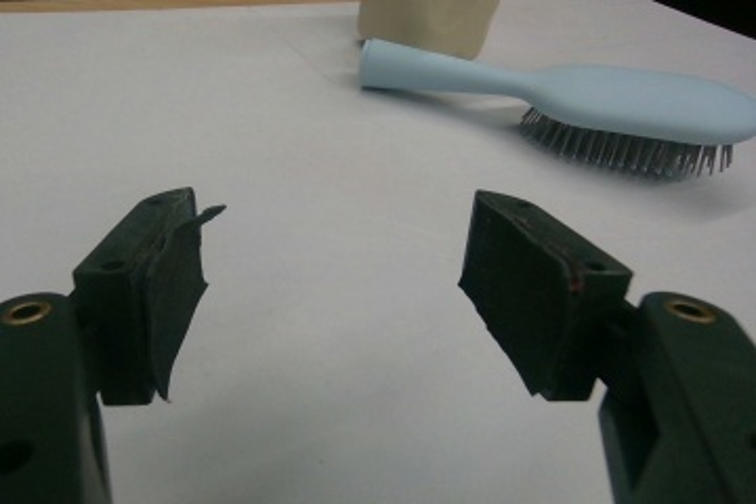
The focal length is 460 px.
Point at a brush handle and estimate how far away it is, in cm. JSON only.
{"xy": [397, 68], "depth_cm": 29.0}
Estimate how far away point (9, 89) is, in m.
0.263
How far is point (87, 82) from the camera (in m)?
0.277
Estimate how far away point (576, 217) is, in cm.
23.2
